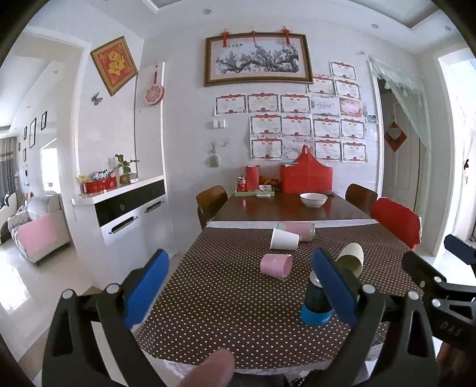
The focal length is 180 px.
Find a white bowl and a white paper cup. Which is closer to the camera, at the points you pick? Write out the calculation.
White bowl: at (314, 202), depth ≈ 98.7 cm
White paper cup: at (281, 239), depth ≈ 56.2 cm
Comparison: 56.2 < 98.7
Closer to the camera: white paper cup
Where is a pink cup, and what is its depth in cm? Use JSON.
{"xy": [275, 265], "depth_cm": 42.7}
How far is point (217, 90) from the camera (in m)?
1.44
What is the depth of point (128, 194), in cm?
115.1
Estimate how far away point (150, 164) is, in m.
1.66
